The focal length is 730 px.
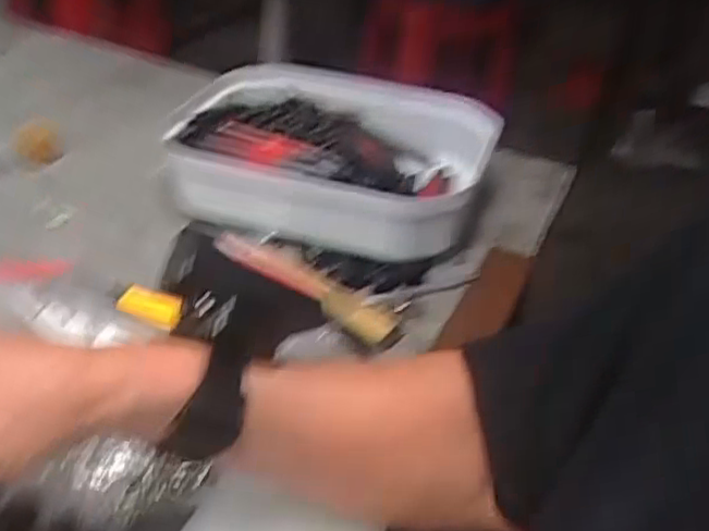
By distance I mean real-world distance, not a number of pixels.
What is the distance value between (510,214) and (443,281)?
13.2 cm

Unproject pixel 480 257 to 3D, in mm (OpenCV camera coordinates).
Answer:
(105, -7, 617)

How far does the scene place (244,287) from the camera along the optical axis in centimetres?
30.6

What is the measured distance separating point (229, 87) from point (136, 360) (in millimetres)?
472

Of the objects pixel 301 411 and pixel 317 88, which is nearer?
pixel 301 411

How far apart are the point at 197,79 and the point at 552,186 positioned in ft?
1.739

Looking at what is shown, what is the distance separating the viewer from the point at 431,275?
1.919ft

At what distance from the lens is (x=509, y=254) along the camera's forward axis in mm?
612

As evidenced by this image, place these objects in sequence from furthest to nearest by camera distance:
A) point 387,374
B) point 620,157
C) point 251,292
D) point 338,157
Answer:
point 620,157 → point 338,157 → point 387,374 → point 251,292

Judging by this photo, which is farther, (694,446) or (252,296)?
(252,296)

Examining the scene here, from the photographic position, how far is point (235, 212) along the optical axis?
610 mm

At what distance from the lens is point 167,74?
1009 millimetres

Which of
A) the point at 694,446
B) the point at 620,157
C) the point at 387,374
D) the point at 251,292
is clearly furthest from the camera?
the point at 620,157

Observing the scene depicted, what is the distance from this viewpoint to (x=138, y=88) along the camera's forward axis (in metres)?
1.052

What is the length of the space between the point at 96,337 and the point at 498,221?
0.361 meters

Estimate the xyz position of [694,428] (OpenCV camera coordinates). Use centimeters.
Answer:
(11.1, 5.3, 24.8)

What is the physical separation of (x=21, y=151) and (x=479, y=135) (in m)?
0.458

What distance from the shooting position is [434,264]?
1.935 feet

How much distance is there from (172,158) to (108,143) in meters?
0.095

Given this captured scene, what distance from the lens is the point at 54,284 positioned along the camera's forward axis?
20.88 inches

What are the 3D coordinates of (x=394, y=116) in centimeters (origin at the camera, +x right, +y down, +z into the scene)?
(4.0, -14.9, 73.8)

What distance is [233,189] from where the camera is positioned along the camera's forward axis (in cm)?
58.8

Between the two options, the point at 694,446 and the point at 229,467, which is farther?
the point at 229,467
